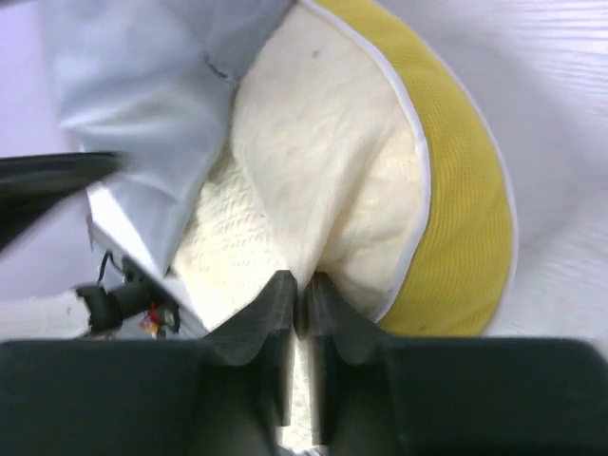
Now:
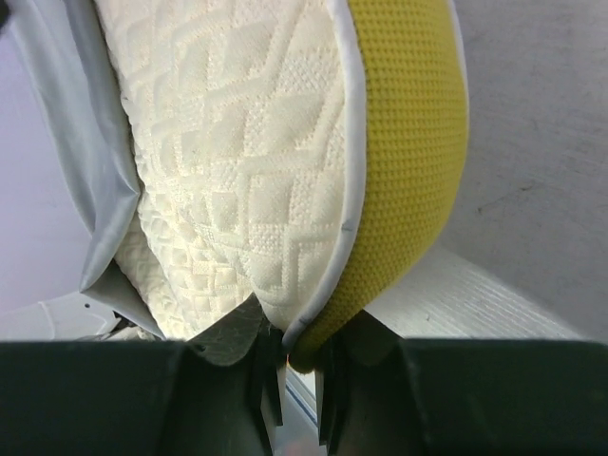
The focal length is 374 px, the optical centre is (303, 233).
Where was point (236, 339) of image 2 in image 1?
on the gripper
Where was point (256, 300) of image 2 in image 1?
on the gripper
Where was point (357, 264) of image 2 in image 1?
moved
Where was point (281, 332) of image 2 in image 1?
on the gripper
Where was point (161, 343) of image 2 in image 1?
on the gripper
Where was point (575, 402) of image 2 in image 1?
on the gripper
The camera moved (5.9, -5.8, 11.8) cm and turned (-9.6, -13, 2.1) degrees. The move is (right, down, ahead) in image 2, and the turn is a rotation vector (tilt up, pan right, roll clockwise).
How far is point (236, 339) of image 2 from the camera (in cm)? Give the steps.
Same point in image 1: it moves with the camera, so can't triangulate
Depth by eye ≈ 7.8 cm
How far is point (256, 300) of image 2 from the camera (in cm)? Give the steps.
Same point in image 1: it moves with the camera, so can't triangulate
Depth by eye ≈ 10.5 cm
